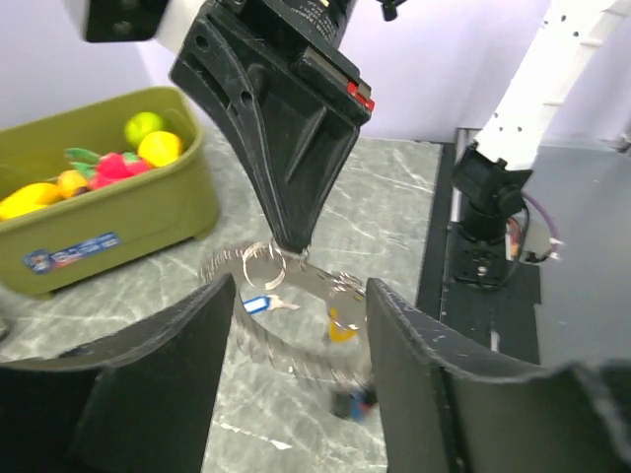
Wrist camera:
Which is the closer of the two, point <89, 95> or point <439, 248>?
point <439, 248>
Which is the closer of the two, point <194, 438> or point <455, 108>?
point <194, 438>
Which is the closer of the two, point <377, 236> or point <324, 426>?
point <324, 426>
